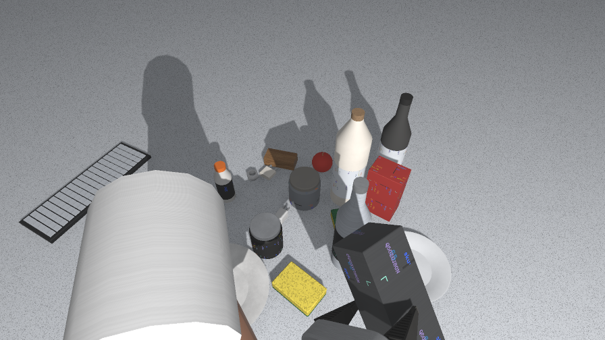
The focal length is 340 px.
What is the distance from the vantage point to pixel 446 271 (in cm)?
84.0

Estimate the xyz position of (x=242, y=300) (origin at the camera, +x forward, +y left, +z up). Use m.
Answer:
(0.803, 0.141, -0.305)

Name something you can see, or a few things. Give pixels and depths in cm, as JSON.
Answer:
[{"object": "jar", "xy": [304, 188], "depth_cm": 90.5}, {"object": "sponge", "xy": [299, 288], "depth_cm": 79.7}, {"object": "plug", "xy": [282, 214], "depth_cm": 93.5}, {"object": "box", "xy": [385, 187], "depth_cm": 87.1}]

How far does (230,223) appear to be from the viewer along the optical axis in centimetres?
94.8

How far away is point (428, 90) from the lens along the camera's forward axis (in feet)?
4.506

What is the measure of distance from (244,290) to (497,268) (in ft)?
2.072

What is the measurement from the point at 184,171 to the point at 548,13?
205.0 cm

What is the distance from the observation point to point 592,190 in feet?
3.391

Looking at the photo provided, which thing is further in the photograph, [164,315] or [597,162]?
[597,162]

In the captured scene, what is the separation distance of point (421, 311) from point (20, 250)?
989 mm

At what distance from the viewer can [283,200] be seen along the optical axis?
3.288 feet

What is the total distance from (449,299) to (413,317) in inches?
18.79

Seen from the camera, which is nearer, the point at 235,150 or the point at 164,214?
the point at 164,214

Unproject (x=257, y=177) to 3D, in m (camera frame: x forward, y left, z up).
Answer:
(1.054, 0.138, -0.022)

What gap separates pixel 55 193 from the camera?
996 mm

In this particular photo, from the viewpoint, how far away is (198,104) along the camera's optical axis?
4.279ft

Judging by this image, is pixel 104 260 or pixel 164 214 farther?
pixel 164 214

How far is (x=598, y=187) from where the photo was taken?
104.1 cm
